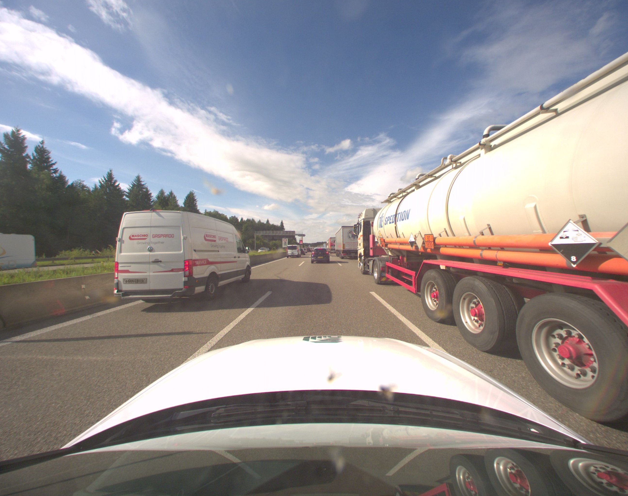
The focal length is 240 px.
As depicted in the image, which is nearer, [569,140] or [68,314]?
[569,140]

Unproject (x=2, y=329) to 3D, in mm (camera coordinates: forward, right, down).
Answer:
(4927, -6296, 1628)

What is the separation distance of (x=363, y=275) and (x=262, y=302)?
7.10 m

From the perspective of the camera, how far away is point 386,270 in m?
8.68

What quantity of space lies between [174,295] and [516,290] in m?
6.51

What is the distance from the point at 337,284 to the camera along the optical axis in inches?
373

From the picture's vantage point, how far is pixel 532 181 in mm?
2598

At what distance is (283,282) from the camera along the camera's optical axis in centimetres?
1046

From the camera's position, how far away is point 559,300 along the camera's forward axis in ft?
7.09

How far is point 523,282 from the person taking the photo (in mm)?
2730

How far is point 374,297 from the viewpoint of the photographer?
7.00 metres

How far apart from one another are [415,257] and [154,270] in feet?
24.2

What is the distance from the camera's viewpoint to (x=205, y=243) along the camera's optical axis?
22.6 feet

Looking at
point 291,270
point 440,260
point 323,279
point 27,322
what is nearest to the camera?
point 440,260

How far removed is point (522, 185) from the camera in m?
2.75

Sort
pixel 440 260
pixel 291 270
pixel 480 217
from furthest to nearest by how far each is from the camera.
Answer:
pixel 291 270 → pixel 440 260 → pixel 480 217

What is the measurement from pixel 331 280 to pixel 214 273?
5161 mm

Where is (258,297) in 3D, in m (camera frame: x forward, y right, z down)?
(7.38, -1.73, 1.51)

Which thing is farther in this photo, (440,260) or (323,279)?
(323,279)

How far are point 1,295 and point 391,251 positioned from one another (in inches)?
431

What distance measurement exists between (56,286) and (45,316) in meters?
0.80

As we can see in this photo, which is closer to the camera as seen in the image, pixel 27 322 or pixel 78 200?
pixel 27 322

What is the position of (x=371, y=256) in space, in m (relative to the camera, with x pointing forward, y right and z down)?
(13.08, 3.19, 0.45)
